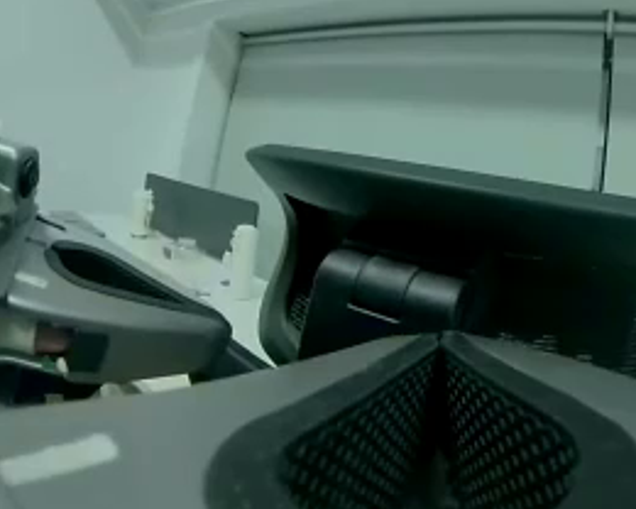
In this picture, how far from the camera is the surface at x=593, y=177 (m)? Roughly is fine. 0.8
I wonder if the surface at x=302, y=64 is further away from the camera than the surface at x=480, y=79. Yep.
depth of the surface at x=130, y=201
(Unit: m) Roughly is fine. 2.0
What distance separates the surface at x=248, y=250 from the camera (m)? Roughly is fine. 1.1
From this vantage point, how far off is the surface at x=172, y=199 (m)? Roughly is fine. 1.6
